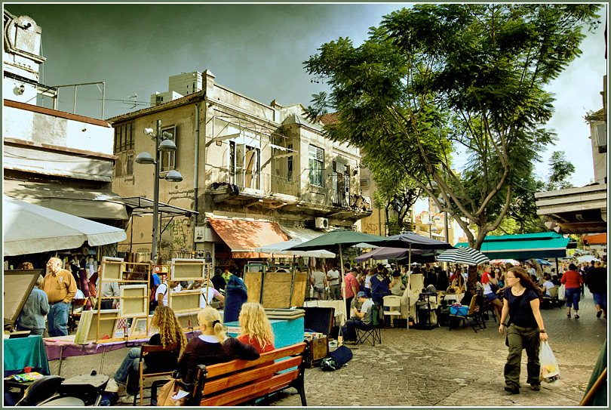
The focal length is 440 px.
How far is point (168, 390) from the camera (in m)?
4.324
